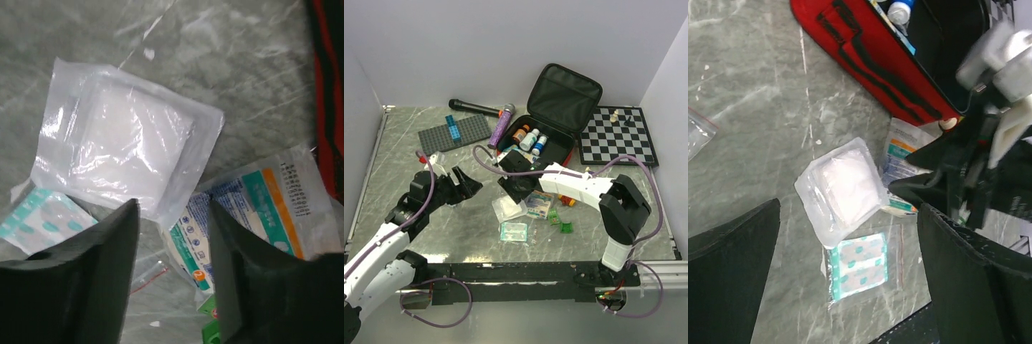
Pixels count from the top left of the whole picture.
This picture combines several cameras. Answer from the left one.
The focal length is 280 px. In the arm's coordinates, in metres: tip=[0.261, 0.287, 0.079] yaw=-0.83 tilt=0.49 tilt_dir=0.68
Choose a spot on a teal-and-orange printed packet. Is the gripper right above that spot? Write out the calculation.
Teal-and-orange printed packet: pixel (263, 208)
Where the gripper would land: (173, 165)
Offset right in the picture ≈ 0.065 m
Offset up in the picture ≈ -0.031 m
Picture right, in the arm's axes = (cos(yaw), sin(yaw)) = (cos(-0.83), sin(-0.83)) = (0.675, -0.738)
Picture up, in the arm's axes = (-sin(yaw), cos(yaw)) = (0.738, 0.675)
Move = offset right * picture right + offset up * picture up = 0.065 * (0.675, -0.738) + (-0.031) * (0.738, 0.675) = (0.021, -0.069) m
New position = tip + move = (0.261, 0.287) + (0.021, -0.069) = (0.282, 0.218) m
Distance to move = sqrt(0.021^2 + (-0.069)^2) = 0.072 m
Lined up (within 0.02 m)? 0.072 >= 0.02, so no
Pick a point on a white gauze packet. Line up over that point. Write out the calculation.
White gauze packet: pixel (123, 147)
Where the gripper would land: (173, 165)
Offset right in the picture ≈ -0.035 m
Offset up in the picture ≈ 0.015 m
Picture right, in the arm's axes = (cos(yaw), sin(yaw)) = (cos(-0.83), sin(-0.83)) = (0.675, -0.738)
Picture up, in the arm's axes = (-sin(yaw), cos(yaw)) = (0.738, 0.675)
Move = offset right * picture right + offset up * picture up = -0.035 * (0.675, -0.738) + 0.015 * (0.738, 0.675) = (-0.013, 0.036) m
New position = tip + move = (0.261, 0.287) + (-0.013, 0.036) = (0.248, 0.323) m
Distance to move = sqrt((-0.013)^2 + 0.036^2) = 0.038 m
Lined up before moving (within 0.02 m)? 0.038 >= 0.02, so no
